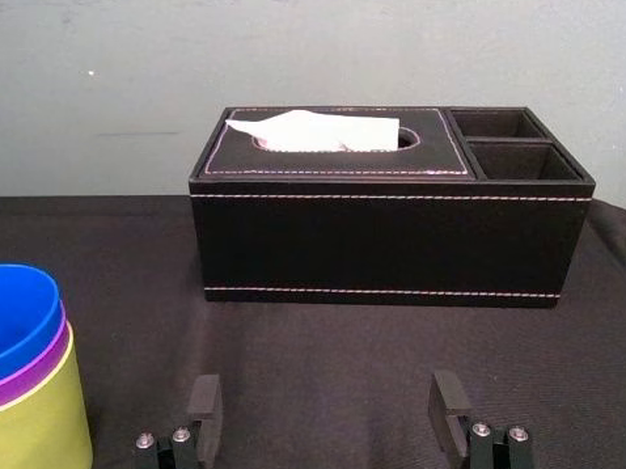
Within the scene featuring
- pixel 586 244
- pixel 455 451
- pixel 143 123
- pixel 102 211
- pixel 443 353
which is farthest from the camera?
pixel 143 123

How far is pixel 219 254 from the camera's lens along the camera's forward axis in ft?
1.103

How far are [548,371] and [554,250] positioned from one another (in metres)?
0.073

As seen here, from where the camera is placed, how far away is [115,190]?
780 mm

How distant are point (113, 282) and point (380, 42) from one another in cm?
45.6

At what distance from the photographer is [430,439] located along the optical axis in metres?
0.270

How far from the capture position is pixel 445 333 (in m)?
0.334

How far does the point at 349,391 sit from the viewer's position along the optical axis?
296 millimetres

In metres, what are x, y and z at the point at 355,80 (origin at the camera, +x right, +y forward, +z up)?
(0.056, 0.679, 0.203)

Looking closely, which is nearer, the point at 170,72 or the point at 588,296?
the point at 588,296

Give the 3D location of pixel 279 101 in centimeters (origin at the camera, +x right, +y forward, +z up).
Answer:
(-4.6, 69.8, 18.1)

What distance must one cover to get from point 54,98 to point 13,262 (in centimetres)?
39.1

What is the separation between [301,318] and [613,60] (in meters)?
0.570

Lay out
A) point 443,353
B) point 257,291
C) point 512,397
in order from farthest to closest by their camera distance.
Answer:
point 257,291 → point 443,353 → point 512,397

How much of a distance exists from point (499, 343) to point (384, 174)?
0.128 m

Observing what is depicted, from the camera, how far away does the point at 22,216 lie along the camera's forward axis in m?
0.452

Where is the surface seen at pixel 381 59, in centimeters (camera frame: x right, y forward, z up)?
(8.8, 66.3, 22.6)

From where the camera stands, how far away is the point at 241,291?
1.159 ft

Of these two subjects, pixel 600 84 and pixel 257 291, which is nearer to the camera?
pixel 257 291

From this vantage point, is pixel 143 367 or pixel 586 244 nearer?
pixel 143 367

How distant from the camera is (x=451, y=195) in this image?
306 millimetres

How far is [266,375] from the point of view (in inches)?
12.06

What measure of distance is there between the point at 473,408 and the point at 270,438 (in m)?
0.112
